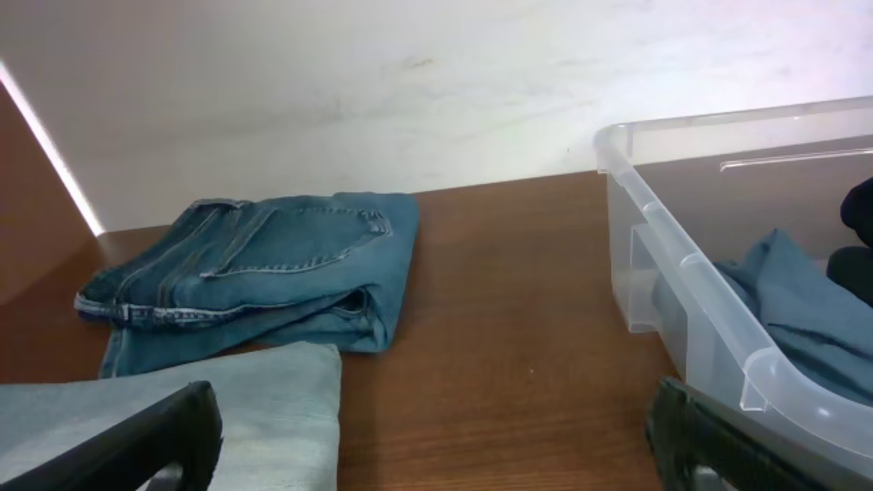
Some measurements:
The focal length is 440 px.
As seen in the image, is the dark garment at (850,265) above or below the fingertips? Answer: above
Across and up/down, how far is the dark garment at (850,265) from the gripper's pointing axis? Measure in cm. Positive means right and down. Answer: (26.5, 6.2)
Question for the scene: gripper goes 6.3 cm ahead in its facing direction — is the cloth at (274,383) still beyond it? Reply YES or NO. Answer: YES
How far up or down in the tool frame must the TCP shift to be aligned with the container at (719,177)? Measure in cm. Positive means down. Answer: 3.2
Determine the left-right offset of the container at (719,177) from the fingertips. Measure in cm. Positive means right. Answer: 22.2
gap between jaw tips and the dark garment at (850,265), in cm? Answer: 32.5
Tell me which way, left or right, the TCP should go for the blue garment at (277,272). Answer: left
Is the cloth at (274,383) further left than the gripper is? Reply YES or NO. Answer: YES
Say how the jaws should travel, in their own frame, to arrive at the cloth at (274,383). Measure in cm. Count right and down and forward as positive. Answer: (-10.4, 13.0, 14.3)
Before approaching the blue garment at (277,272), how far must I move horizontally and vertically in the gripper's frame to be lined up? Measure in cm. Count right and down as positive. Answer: (-13.6, 11.2)
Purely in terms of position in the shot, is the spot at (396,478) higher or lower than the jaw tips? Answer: lower
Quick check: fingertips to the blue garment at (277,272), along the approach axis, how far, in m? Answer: 0.256
